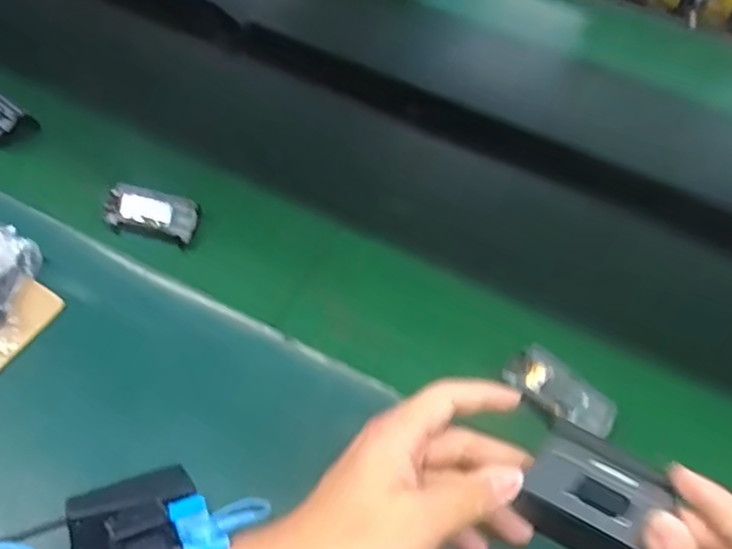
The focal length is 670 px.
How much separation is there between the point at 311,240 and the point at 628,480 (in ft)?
0.903

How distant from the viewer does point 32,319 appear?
434 millimetres

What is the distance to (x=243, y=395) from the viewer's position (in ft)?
1.467

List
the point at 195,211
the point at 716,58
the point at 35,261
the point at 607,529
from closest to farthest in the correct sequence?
the point at 607,529 < the point at 35,261 < the point at 195,211 < the point at 716,58

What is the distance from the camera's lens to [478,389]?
40.1cm

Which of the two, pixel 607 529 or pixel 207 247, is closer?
pixel 607 529

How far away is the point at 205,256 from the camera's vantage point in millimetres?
512

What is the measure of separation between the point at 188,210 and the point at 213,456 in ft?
0.637

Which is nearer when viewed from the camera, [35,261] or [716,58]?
[35,261]

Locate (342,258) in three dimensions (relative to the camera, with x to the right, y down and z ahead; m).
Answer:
(-0.022, -0.012, 0.535)

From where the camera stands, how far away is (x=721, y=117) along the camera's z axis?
0.910 meters

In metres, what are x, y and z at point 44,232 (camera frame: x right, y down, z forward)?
(-0.242, -0.032, 0.466)

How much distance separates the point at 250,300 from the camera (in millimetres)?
498

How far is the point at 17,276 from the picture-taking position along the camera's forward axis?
0.436 meters

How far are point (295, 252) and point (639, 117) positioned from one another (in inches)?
22.60

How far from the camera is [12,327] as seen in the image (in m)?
0.424

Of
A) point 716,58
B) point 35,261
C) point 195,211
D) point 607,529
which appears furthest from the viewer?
point 716,58

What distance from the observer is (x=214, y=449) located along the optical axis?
43.5 cm

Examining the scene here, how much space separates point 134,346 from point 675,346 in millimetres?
827

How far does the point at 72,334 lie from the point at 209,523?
7.39 inches

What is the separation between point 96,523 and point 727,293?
2.967 feet

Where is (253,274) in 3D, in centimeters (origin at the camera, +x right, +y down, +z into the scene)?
(-9.0, 0.0, 50.9)

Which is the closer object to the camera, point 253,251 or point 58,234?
point 58,234
